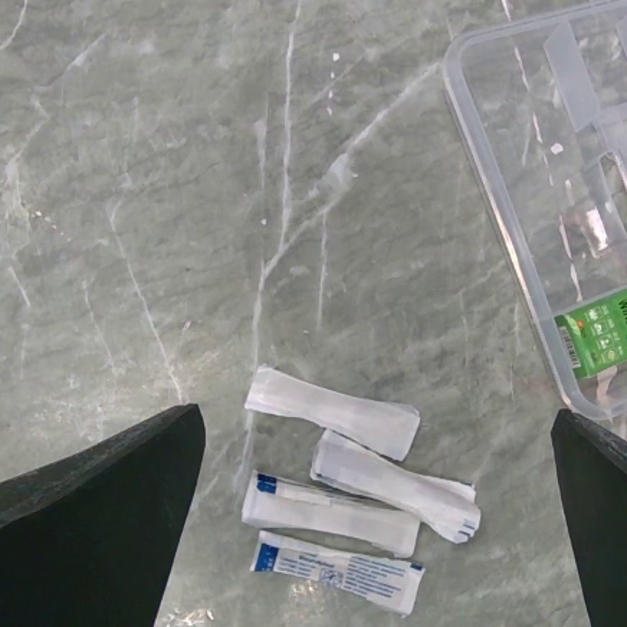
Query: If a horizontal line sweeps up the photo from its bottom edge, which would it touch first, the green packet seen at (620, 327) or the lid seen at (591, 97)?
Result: the green packet
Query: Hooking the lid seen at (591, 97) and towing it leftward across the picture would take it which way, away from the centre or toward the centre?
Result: toward the centre
